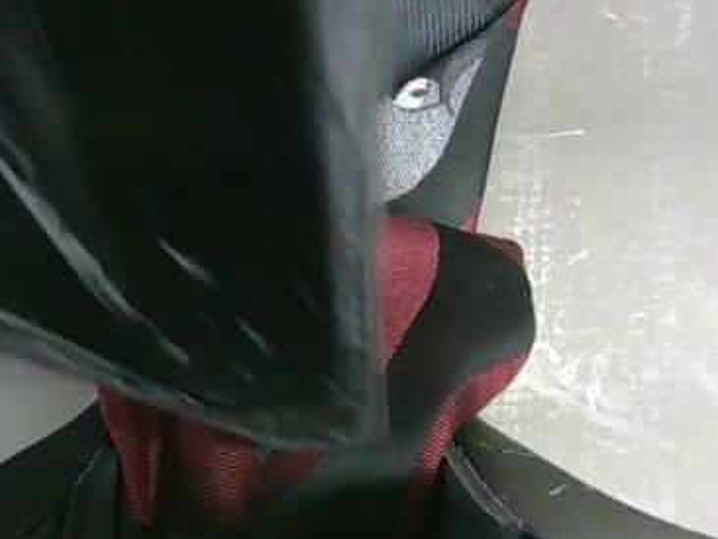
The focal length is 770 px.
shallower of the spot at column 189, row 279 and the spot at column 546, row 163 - the spot at column 189, row 279
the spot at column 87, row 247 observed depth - 6.3 cm
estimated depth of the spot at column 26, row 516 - 7.3 cm
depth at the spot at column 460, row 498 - 8.7 cm
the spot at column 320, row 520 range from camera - 10.5 cm
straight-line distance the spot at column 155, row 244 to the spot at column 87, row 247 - 0.6 cm
